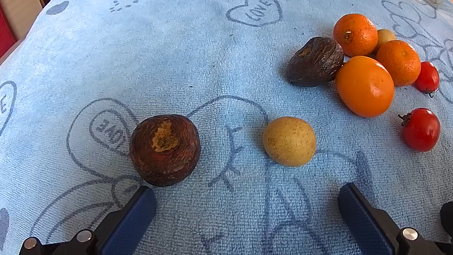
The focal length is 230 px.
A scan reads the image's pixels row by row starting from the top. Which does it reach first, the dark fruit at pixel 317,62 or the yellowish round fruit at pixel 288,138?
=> The dark fruit.
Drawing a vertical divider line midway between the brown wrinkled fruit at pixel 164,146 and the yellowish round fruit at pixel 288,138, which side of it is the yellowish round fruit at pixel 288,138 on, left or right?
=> Right.
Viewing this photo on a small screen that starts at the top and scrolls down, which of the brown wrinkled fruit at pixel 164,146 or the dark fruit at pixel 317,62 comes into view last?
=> The brown wrinkled fruit.
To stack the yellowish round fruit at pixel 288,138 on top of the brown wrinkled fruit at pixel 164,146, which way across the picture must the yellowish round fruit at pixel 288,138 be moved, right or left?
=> Left.
